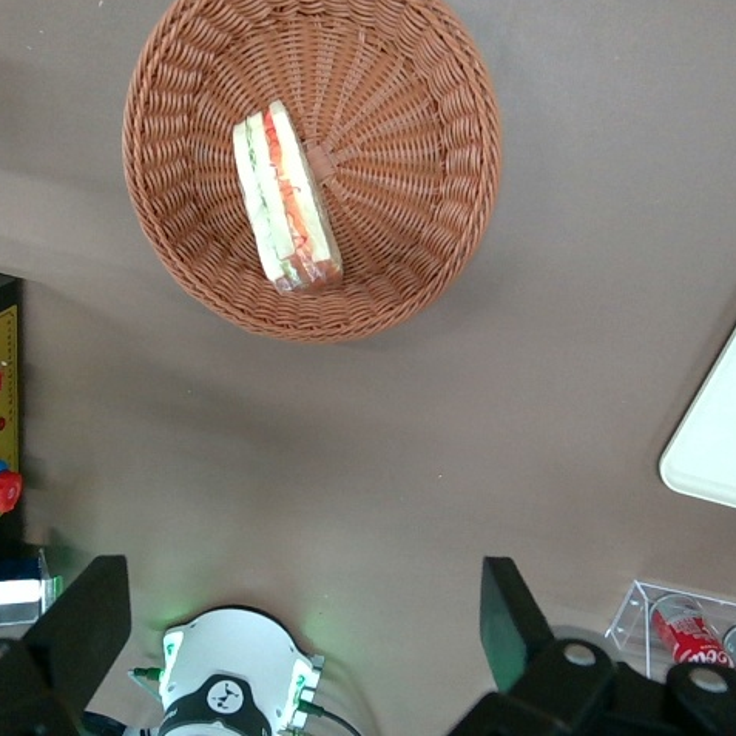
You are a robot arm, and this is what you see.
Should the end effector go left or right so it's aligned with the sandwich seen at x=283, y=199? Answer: left
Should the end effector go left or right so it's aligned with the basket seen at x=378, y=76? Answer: right
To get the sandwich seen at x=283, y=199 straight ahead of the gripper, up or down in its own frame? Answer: up
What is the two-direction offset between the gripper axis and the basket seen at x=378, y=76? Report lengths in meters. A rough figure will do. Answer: 0.03 meters right / 0.24 meters up
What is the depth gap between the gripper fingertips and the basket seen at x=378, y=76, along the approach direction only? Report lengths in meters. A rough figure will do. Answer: 0.36 meters
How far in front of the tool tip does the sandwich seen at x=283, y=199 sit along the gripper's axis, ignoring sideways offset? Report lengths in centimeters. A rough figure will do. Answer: 30 centimeters
